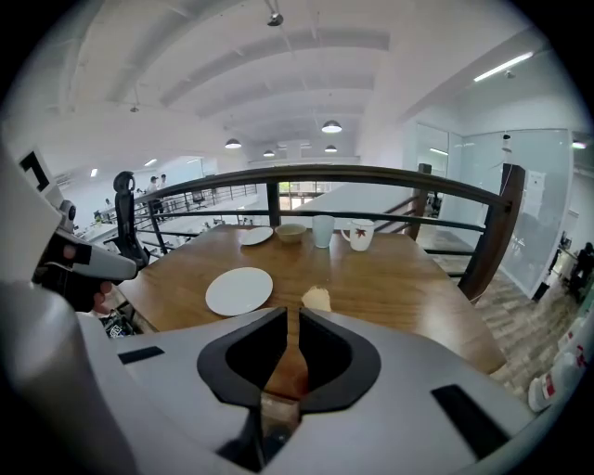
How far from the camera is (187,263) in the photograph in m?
0.409

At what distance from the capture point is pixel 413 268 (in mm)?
343

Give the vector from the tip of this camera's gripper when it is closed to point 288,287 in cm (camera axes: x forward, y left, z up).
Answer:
(21.2, 1.3, -6.0)

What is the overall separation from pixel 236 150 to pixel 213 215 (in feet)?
14.989

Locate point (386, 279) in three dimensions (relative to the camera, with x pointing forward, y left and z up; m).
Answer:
(0.318, -0.229, -0.105)

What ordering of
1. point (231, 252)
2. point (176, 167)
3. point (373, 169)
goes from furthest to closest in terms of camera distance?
point (176, 167) → point (373, 169) → point (231, 252)

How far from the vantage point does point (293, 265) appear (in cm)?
39.6

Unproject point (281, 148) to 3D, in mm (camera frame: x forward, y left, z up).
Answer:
(4500, 535, 3197)

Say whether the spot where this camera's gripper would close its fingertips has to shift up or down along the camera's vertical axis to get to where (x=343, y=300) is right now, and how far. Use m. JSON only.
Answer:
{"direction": "down", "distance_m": 0.076}

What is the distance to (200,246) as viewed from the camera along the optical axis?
0.518 m

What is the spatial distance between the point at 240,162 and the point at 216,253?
16.775ft

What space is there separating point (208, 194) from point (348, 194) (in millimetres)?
3995

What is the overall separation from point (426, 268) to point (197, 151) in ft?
16.136

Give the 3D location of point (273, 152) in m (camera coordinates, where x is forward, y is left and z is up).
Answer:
(4.554, 0.837, 3.088)

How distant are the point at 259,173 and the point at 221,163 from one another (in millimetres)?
4408

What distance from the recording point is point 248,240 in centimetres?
54.0

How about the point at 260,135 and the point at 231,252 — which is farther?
the point at 260,135

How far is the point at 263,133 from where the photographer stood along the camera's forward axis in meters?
3.782

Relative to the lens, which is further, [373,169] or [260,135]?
[260,135]

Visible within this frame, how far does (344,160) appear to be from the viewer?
450.6cm

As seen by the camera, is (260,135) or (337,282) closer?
(337,282)

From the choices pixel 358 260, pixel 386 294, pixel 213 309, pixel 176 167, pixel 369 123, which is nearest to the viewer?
pixel 213 309

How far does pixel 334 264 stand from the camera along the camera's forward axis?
1.287ft

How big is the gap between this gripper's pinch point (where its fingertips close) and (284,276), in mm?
250

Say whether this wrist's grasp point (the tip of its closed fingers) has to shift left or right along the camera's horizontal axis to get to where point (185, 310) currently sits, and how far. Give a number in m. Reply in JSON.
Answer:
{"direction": "left", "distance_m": 0.237}

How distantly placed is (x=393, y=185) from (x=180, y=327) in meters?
0.892

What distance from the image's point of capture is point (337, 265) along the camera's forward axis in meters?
0.387
